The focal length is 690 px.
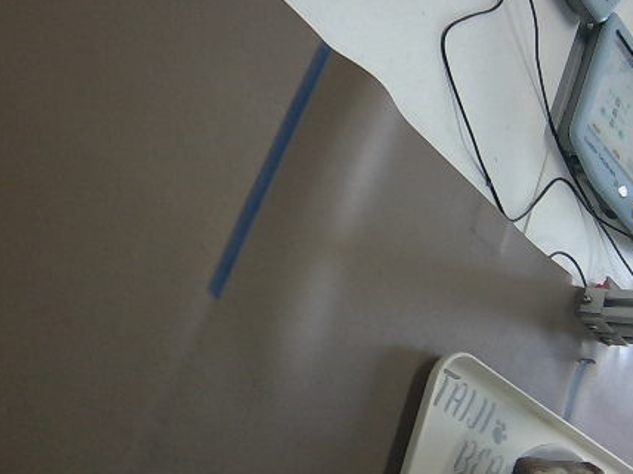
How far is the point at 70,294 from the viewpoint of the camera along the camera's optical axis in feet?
1.13

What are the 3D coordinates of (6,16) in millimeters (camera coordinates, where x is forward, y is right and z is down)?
(313, -146, -104)

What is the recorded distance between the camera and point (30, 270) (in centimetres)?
33.0

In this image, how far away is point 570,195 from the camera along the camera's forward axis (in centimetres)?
79.0

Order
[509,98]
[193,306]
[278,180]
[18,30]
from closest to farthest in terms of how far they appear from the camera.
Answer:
[18,30] → [193,306] → [278,180] → [509,98]

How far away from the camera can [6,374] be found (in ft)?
1.07

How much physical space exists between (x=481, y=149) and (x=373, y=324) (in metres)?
0.27

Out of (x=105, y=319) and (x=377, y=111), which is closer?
(x=105, y=319)

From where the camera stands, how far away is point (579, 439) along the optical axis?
666 mm

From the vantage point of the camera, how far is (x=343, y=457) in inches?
18.71

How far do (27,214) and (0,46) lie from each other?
0.264 ft

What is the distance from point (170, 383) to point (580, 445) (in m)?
0.45

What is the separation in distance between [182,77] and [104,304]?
13.1cm

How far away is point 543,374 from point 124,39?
47.3cm

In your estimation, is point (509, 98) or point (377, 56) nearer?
point (377, 56)

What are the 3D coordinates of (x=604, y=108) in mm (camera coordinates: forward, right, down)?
(797, 330, -148)

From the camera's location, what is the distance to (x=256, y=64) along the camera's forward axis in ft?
1.35

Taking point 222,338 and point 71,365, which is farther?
point 222,338

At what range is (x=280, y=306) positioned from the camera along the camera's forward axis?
0.43 m

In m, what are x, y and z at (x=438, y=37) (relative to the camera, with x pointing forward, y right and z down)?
(0.629, 0.112, -0.184)

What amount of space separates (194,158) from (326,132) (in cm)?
10.2

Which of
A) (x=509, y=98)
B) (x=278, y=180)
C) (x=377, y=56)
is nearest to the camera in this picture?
(x=278, y=180)

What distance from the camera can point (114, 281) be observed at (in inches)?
14.13
